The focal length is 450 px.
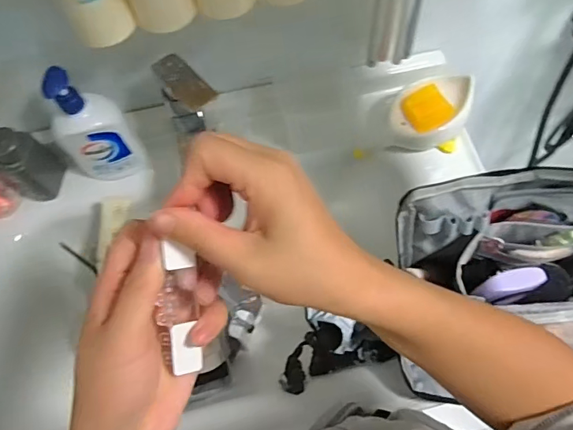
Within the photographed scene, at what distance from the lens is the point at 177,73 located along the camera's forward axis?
0.537 metres

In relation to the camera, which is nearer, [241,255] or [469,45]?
[241,255]

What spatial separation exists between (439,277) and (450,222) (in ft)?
0.361

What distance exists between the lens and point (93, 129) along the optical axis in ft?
1.932

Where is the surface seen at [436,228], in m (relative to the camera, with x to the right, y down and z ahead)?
(0.158, 0.014, 0.471)

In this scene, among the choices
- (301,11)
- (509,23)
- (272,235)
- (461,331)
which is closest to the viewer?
(272,235)

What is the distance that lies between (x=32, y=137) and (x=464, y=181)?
1.793 feet

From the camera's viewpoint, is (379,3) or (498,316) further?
(379,3)

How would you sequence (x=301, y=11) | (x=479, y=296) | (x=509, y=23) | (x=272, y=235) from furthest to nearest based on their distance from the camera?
(x=509, y=23)
(x=301, y=11)
(x=479, y=296)
(x=272, y=235)

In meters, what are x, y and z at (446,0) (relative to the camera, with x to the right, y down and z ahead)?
(0.240, -0.321, 0.670)

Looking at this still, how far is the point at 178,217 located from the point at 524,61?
836 millimetres

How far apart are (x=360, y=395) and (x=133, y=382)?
0.372 m

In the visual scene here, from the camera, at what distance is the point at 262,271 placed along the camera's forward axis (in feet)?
0.727

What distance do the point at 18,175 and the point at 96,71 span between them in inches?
6.80

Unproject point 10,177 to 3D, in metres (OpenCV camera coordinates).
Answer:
(-0.371, -0.051, 0.628)

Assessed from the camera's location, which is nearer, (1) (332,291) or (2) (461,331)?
(1) (332,291)

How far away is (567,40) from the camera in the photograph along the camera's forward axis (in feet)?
2.449

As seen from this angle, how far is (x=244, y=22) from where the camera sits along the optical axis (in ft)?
2.007

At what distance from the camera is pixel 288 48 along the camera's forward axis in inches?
25.00

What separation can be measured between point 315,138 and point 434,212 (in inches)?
10.75

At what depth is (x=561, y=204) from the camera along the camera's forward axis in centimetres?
44.4

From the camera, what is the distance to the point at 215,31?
0.614m

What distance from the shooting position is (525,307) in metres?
0.486
